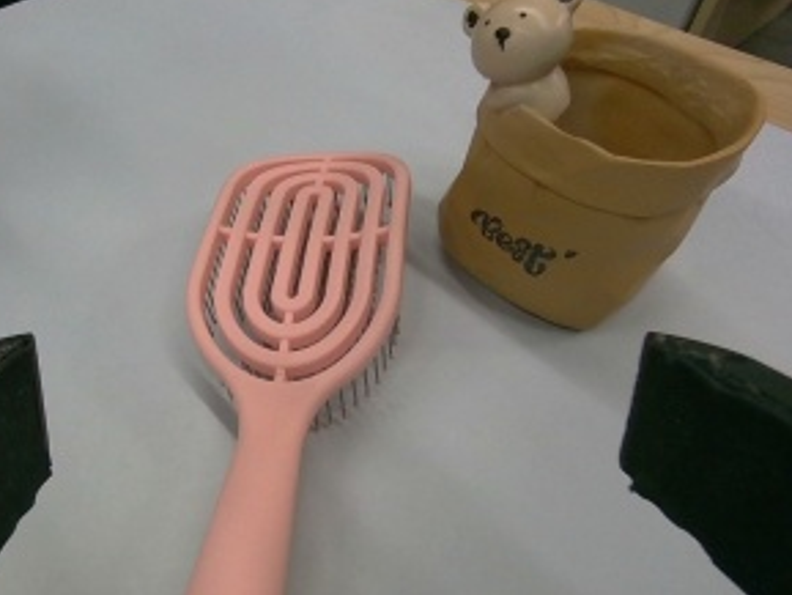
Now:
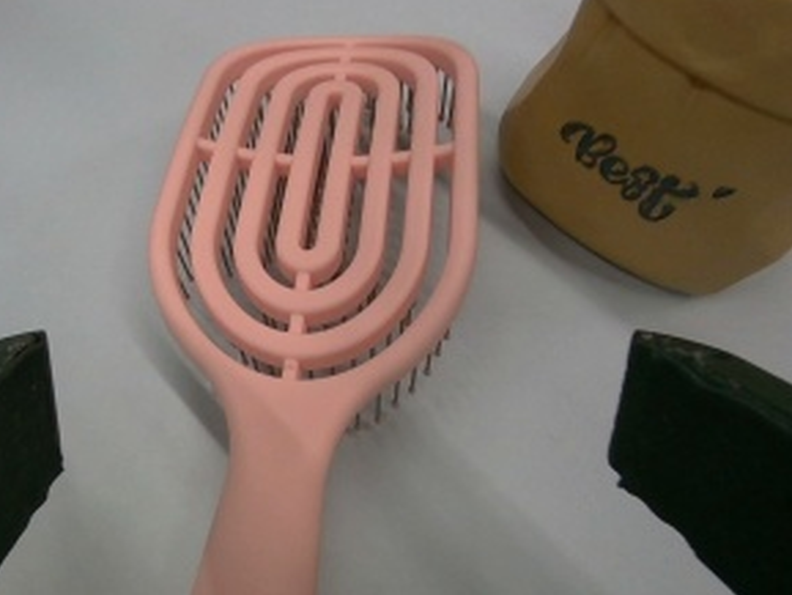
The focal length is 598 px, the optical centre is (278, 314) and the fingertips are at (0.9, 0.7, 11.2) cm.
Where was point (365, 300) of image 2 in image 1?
[330, 328]
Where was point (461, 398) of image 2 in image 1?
[408, 404]
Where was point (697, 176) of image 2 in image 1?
[553, 244]
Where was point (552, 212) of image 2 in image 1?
[473, 271]
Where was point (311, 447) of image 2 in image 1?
[293, 427]
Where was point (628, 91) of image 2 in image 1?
[503, 190]
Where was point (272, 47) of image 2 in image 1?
[274, 162]
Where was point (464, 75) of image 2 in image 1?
[400, 179]
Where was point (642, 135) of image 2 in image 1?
[516, 218]
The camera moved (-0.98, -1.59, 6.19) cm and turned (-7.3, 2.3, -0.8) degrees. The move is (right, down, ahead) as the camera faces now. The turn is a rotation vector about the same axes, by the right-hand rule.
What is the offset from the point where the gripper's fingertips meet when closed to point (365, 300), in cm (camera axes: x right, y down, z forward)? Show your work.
Match in image 1: (330, 328)
Lens distortion: small
Corrected for the turn = (330, 328) rotated by (7.3, -2.3, 0.8) degrees = (306, 252)
Shift in x = 306 - 365 = -59 px
Pixels from centre = 306 - 278 = 28 px
Depth = (focal length * move right - pixels from centre * move ahead) / shift = (598 * (-0.98) - 28 * 6.19) / (-59) = (-586.04 - 173.32) / (-59) = -759.36 / (-59) = 12.9 cm
Right of the camera = (x - centre x) * depth / focal length = (365 - 278) * 12.9 / 598 = 1.9 cm
Down from the camera = (y - centre y) * depth / focal length = (300 - 314) * 12.9 / 598 = -0.3 cm
From the fingertips = (right, down, depth) - fingertips = (1.9, -0.3, 12.9) - (0.9, 0.7, 11.2) = (1.0, -1.0, 1.7) cm
Would the fingertips close on that exact spot? no
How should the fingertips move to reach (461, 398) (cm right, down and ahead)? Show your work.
Match in image 1: (408, 404)
Lens distortion: small
Corrected for the turn = (408, 404) rotated by (7.3, -2.3, 0.8) degrees = (381, 328)
Shift in x = 381 - 461 = -80 px
Pixels from centre = 381 - 278 = 103 px
Depth = (focal length * move right - pixels from centre * move ahead) / shift = (598 * (-0.98) - 103 * 6.19) / (-80) = (-586.04 - 637.57) / (-80) = -1223.61 / (-80) = 15.3 cm
Right of the camera = (x - centre x) * depth / focal length = (461 - 278) * 15.3 / 598 = 4.7 cm
Down from the camera = (y - centre y) * depth / focal length = (398 - 314) * 15.3 / 598 = 2.1 cm
From the fingertips = (right, down, depth) - fingertips = (4.7, 2.1, 15.3) - (0.9, 0.7, 11.2) = (3.8, 1.4, 4.1) cm
Would the fingertips close on that exact spot? no
